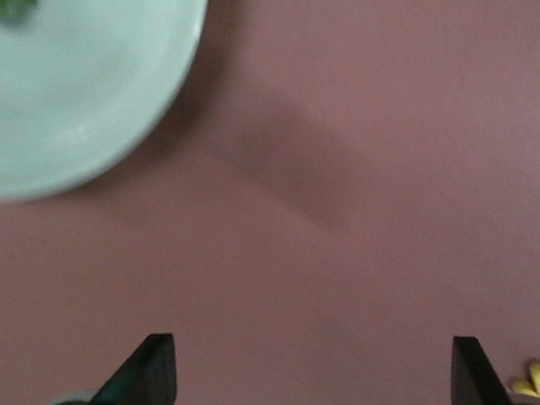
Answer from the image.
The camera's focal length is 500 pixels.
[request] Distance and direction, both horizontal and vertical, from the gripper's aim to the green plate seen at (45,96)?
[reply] 11.9 centimeters to the left, 9.3 centimeters up
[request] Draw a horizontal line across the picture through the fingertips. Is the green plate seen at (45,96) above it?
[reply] yes
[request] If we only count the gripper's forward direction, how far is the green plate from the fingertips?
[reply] 5.8 centimeters
